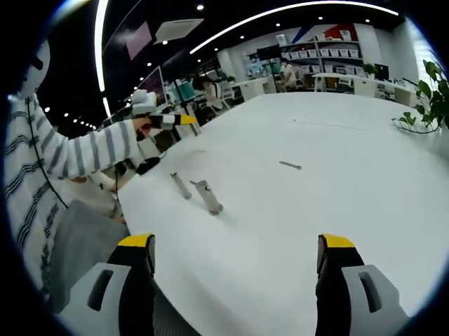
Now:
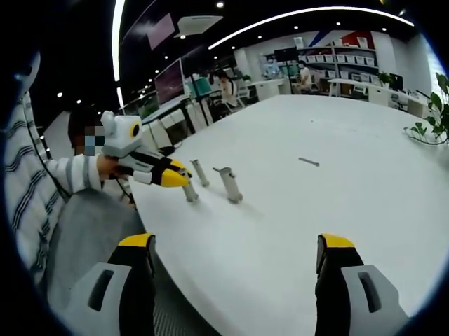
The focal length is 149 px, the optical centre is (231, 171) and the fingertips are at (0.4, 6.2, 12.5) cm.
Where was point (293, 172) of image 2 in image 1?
[274, 178]
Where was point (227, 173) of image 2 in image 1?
[203, 187]
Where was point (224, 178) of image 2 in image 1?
[201, 192]
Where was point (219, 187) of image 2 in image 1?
[199, 200]
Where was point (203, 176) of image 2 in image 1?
[184, 188]
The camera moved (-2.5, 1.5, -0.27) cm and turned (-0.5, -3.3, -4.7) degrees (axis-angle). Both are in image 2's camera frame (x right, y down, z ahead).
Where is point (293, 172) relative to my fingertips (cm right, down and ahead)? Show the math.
Match in image 1: (274, 178)
Lens distortion: too large to triangulate
Estimated depth ≈ 28.0 cm
Right of the camera ≈ 12.5 cm
Down from the camera ≈ 0.2 cm
From the fingertips = (right, down, depth) - fingertips = (12.5, 0.2, 28.0) - (0.4, 6.2, 12.5) = (12.1, -6.0, 15.5) cm
Would closing now pinch that exact spot? no
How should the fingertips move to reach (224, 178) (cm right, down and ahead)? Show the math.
Match in image 1: (201, 192)
Lens distortion: small
With the camera's turn undone = (201, 192) rotated by (0.5, 3.3, 4.7) degrees = (208, 188)
Parallax in x = 208 - 224 = -16 px
Pixels from centre = 208 - 231 = -23 px
Depth = (focal length × move right - pixels from centre × move ahead) / parallax = (149 × (-2.5) - (-23) × (-0.27)) / (-16) = (-372.5 - 6.21) / (-16) = -378.71 / (-16) = 23.7 cm
Right of the camera = (x - centre x) × depth / focal length = (224 - 231) × 23.7 / 149 = -1.1 cm
Down from the camera = (y - centre y) × depth / focal length = (178 - 171) × 23.7 / 149 = 1.1 cm
From the fingertips = (right, down, depth) - fingertips = (-1.1, 1.1, 23.7) - (0.4, 6.2, 12.5) = (-1.5, -5.1, 11.2) cm
Would closing now pinch that exact spot? no
